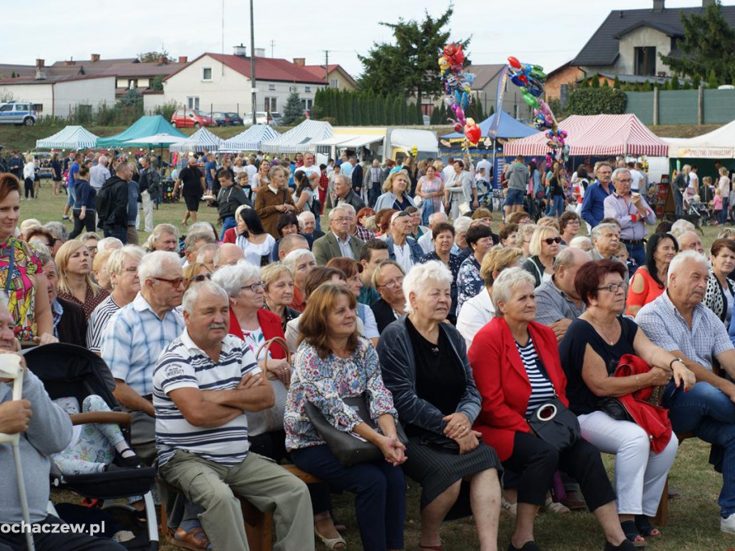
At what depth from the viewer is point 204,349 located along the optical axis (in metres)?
4.28

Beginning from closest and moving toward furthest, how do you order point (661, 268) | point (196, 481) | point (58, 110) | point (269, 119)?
point (196, 481) → point (661, 268) → point (269, 119) → point (58, 110)

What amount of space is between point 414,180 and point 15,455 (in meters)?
23.3

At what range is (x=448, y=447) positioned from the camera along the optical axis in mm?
4653

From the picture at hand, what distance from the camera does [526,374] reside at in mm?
4931

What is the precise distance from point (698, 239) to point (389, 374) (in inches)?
160

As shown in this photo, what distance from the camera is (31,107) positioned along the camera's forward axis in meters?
53.4

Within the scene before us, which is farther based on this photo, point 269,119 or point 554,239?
point 269,119

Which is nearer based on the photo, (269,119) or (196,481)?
(196,481)

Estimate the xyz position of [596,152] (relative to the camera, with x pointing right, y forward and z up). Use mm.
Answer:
(5788, 23972, 3103)

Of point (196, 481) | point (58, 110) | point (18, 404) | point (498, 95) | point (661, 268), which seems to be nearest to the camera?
point (18, 404)

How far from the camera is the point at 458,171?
21.2 meters

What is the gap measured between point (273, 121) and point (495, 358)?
5276 cm

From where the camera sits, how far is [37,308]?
4.95 meters

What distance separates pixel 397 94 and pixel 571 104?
17.2 meters

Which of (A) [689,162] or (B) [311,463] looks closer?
(B) [311,463]

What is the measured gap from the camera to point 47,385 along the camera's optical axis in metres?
4.08

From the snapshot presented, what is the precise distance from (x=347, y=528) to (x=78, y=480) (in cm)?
183

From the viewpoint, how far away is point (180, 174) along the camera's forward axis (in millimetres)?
22234

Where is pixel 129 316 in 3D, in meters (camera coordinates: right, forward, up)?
(-1.20, 4.77, -0.21)

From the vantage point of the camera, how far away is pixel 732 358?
5.63 meters

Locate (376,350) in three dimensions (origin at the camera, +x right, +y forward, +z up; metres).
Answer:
(0.05, 4.97, -0.39)

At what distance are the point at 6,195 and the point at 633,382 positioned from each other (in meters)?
3.35
